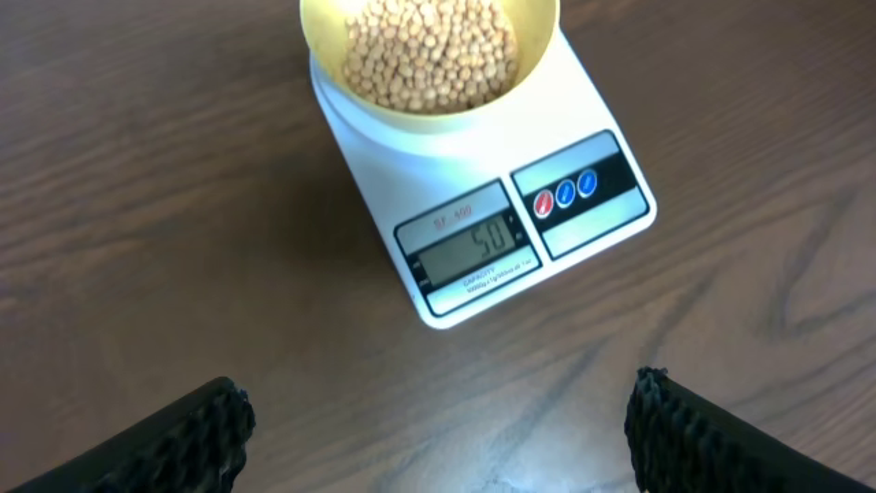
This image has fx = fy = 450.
The white scale seen at x=548, y=206 within 41 cm of the fingers' ends?
A. Yes
B. No
Answer: A.
Measured only along the gripper's pointing direction, how far away from the fingertips is the pale yellow-green bowl seen at x=429, y=62?
A. 5 cm
B. 9 cm
C. 18 cm
Answer: C.
alignment move for the pale yellow-green bowl seen at x=429, y=62?
A. left 1 cm / down 6 cm
B. left 1 cm / up 6 cm
Answer: B.
